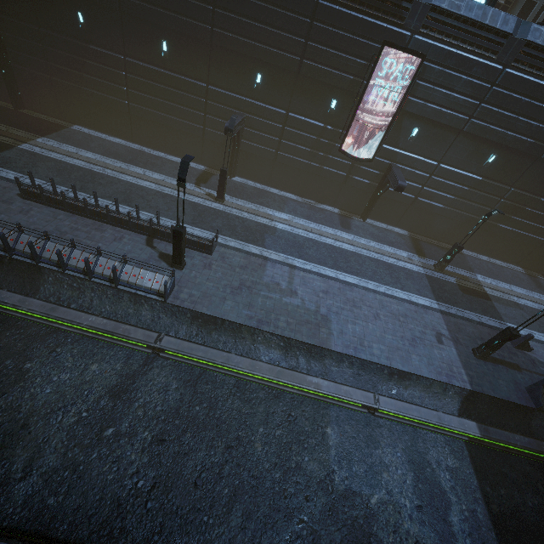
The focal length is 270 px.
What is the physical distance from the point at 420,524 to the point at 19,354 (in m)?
16.4

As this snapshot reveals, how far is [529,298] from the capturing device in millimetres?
21438

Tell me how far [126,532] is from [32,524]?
8.29 feet

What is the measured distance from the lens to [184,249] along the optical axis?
44.7ft

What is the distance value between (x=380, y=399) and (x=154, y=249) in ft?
44.6

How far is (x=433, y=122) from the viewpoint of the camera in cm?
1897

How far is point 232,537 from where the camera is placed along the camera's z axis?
8484 mm

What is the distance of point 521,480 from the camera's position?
12.1 metres

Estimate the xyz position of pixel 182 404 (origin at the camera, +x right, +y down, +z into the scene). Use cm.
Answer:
(-356, 525, 1080)

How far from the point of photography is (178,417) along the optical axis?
34.2 ft

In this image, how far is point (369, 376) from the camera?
44.0 feet

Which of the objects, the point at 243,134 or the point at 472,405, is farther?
the point at 243,134

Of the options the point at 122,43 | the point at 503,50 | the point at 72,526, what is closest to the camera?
the point at 72,526

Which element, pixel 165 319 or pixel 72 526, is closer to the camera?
pixel 72 526

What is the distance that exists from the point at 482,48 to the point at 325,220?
13.7 m

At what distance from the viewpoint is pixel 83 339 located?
11.6m

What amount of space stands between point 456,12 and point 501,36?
3143 millimetres

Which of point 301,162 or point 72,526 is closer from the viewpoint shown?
point 72,526

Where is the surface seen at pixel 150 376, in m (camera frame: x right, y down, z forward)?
(-5.04, 4.30, 11.23)

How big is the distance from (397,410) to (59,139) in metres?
28.2

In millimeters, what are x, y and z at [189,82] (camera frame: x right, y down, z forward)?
(-5918, -13504, 19422)

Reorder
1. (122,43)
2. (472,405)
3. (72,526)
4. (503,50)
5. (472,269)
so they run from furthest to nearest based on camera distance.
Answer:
(472,269) → (122,43) → (503,50) → (472,405) → (72,526)

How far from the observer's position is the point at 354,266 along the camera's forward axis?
60.8 feet
